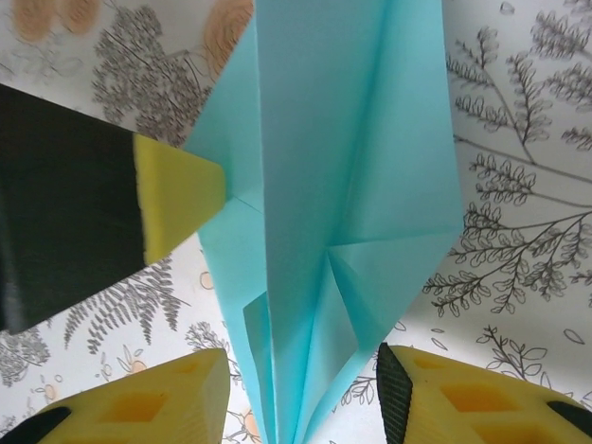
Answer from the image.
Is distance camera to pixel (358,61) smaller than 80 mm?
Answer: No
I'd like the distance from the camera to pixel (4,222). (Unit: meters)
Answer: 0.080 m
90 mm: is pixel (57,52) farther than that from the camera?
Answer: Yes
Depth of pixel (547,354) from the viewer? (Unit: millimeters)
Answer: 108 mm
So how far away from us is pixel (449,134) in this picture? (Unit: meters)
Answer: 0.112 m
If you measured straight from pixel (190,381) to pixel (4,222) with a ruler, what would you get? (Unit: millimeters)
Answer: 53 mm
